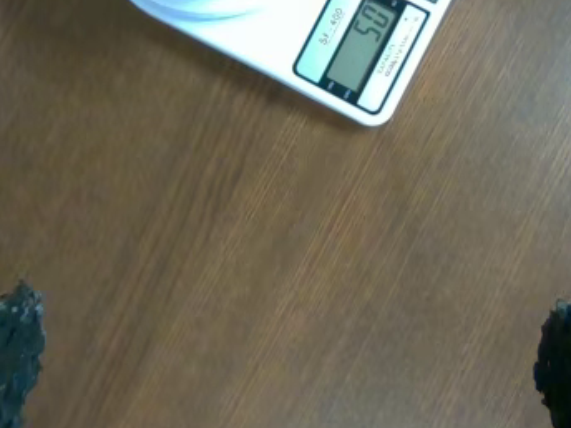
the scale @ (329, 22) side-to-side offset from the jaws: right: 1.7 cm
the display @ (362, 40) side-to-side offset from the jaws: right: 3.6 cm
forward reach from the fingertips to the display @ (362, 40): 22.9 cm
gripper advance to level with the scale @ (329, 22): 23.2 cm
